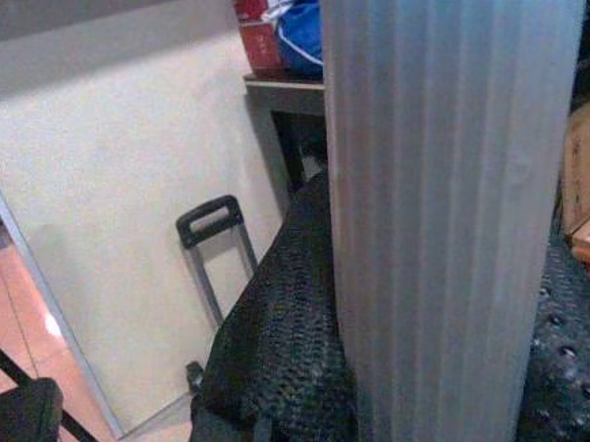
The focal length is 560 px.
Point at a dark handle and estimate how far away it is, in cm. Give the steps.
Location: (190, 237)
Edges: (180, 234), (237, 206)
Span in the image = √((237 − 180)² + (234 − 206)²) = 64 px
Real span ≈ 13.6 cm
Depth = focal length × real span / span in the image = 560 × 13.6 / 64 = 119.0 cm
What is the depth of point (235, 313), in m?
0.067
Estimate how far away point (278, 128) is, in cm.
121.7
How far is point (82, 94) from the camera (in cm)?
106.1
